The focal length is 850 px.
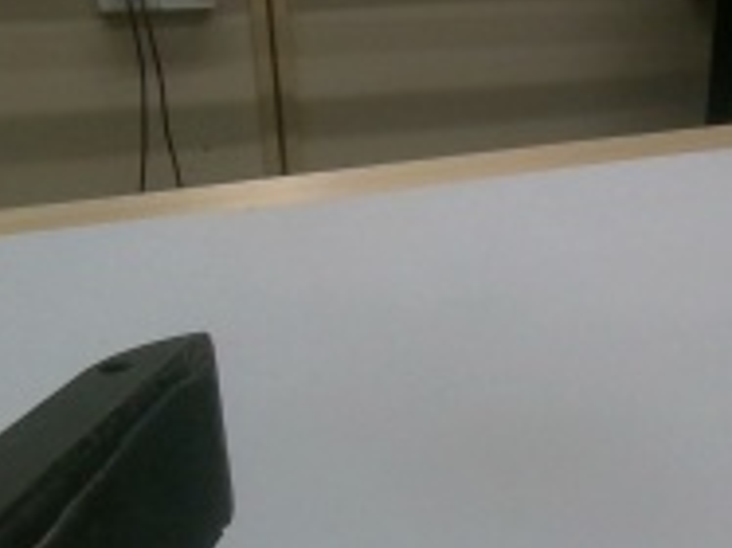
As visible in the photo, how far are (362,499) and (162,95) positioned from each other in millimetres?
1301

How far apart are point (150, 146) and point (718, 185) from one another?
3.845ft

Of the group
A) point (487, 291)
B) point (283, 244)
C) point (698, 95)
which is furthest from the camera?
point (698, 95)

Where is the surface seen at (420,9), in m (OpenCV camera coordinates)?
(0.105, -0.475, 1.563)

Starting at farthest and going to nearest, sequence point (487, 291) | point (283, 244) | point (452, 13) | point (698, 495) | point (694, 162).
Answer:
point (452, 13)
point (694, 162)
point (283, 244)
point (487, 291)
point (698, 495)

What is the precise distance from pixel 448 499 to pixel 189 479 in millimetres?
167

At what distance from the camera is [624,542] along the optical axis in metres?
0.220

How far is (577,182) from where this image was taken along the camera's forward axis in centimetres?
46.2

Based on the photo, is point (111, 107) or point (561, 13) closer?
point (111, 107)

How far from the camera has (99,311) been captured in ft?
1.149

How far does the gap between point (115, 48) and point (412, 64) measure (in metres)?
0.505

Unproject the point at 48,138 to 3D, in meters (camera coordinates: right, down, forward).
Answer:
(-0.473, -0.205, 1.430)

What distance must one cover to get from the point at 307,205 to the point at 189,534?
35.4 centimetres

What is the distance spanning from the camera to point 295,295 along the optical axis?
1.169 feet

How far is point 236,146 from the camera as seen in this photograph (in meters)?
1.544

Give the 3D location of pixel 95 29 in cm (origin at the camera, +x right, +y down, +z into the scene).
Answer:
(-39.0, -36.3, 138.5)

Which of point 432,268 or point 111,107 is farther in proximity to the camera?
point 111,107

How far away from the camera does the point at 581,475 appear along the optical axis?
24.6cm

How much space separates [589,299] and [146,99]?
1.219m

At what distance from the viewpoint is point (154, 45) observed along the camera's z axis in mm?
1425

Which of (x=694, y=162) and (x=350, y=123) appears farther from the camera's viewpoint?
(x=350, y=123)

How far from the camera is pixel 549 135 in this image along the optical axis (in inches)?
69.29

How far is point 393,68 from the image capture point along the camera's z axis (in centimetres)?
159.2
